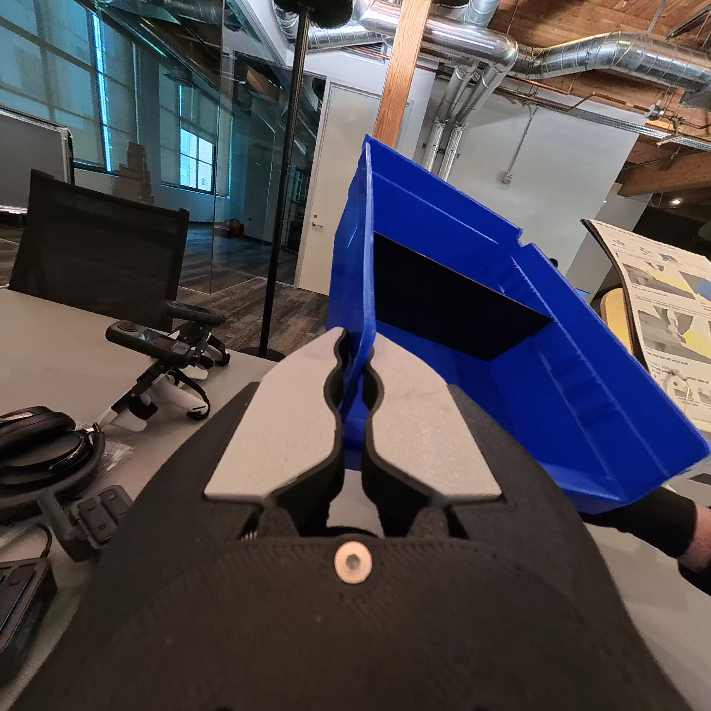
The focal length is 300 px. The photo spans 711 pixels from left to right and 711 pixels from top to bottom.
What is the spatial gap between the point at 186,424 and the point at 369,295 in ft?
1.735

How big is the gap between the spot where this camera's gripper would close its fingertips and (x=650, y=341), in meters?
0.570

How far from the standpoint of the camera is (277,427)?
7.8 cm

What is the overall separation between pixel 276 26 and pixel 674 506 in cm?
432.7

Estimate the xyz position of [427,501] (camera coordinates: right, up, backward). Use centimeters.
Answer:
(1.5, -3.1, -6.3)

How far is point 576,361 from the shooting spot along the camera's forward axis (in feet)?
0.783

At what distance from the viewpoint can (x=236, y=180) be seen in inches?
184.05

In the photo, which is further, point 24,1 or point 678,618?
point 24,1

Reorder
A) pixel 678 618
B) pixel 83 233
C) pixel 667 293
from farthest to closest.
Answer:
1. pixel 83 233
2. pixel 667 293
3. pixel 678 618

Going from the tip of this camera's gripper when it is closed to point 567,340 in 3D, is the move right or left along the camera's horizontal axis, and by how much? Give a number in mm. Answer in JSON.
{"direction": "right", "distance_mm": 178}

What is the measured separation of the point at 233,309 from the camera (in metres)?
2.964

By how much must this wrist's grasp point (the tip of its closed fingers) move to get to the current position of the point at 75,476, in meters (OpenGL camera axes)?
(-0.342, -0.158, -0.222)

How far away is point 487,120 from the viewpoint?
12.590 feet

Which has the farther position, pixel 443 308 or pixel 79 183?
pixel 79 183

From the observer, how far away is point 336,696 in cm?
3.7

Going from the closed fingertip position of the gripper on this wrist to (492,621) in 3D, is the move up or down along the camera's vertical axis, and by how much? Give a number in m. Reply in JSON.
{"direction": "down", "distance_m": 0.049}

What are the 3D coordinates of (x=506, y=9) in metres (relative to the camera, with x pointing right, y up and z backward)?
(1.465, 3.364, -2.897)

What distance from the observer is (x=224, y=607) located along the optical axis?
4.4cm

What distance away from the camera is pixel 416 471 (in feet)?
0.222

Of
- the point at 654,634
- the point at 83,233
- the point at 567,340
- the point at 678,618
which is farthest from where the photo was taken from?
the point at 83,233

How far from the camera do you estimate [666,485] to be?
0.576 meters

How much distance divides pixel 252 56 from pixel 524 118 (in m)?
3.314

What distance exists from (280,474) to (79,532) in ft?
1.169

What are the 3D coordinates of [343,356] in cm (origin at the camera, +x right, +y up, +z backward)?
(-0.5, -0.1, -12.0)

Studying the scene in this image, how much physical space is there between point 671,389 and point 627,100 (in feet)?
15.234

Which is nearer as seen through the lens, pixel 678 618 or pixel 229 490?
pixel 229 490
